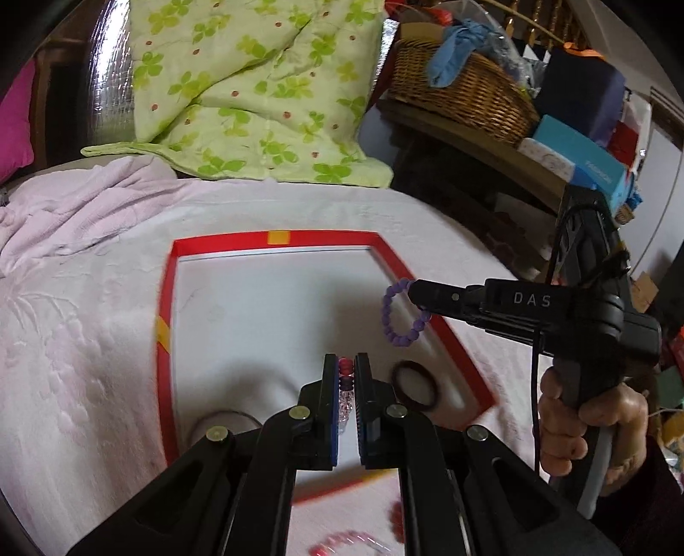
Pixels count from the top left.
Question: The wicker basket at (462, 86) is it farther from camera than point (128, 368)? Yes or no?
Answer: Yes.

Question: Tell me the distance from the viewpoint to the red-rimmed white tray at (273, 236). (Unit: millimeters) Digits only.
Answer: 300

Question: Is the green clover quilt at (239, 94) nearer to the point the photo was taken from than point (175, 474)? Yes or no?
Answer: No.

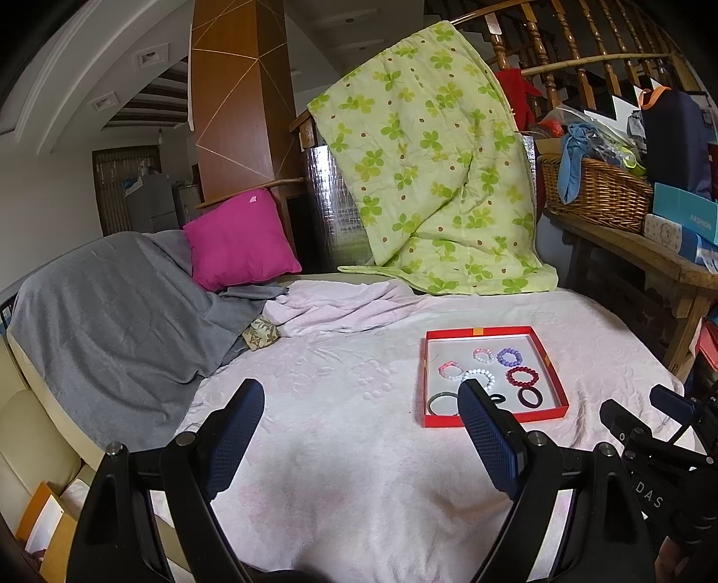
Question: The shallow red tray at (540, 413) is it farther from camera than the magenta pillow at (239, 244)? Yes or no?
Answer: No.

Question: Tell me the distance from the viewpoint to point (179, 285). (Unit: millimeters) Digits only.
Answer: 740

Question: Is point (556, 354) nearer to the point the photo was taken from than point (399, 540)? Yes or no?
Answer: No.

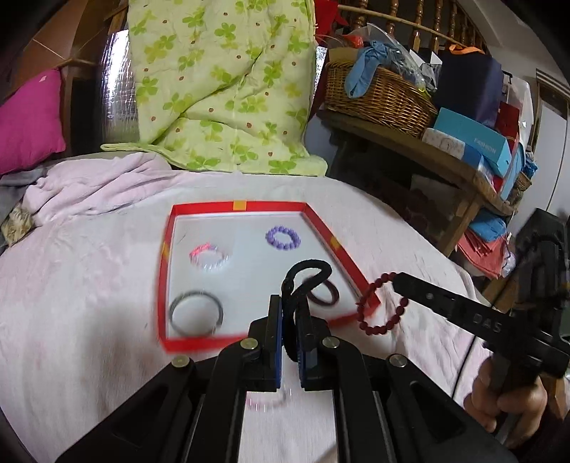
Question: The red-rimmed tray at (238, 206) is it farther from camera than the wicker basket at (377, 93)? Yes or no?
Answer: No.

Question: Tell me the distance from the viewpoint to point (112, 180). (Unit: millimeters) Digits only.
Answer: 382

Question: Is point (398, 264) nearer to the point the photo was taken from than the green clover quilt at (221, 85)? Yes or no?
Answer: Yes.

